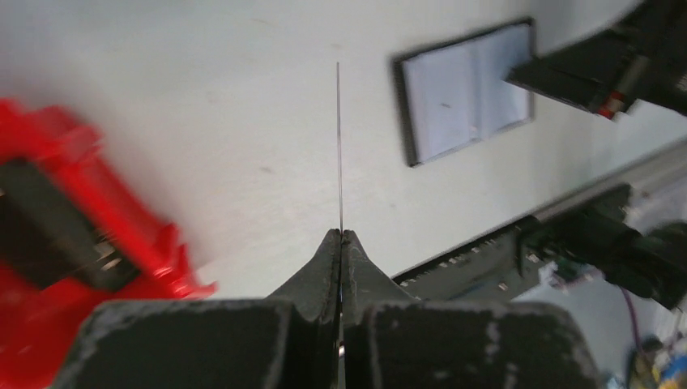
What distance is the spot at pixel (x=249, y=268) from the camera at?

Close to 12.8in.

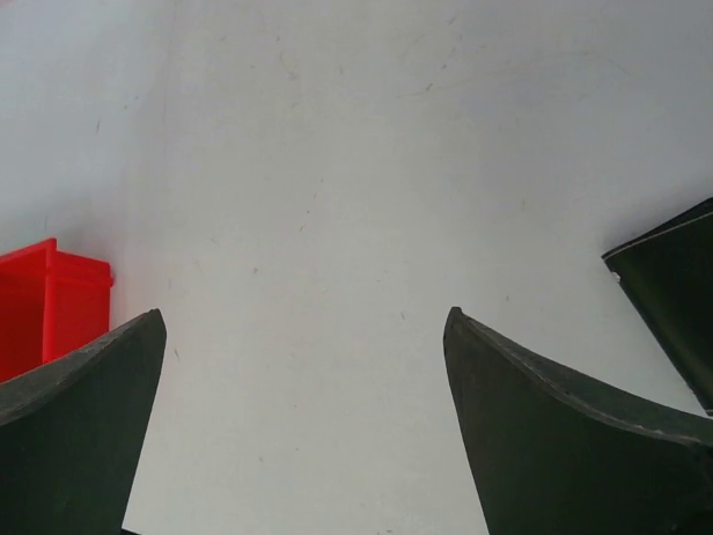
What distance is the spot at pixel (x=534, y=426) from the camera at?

Close to 3.7in.

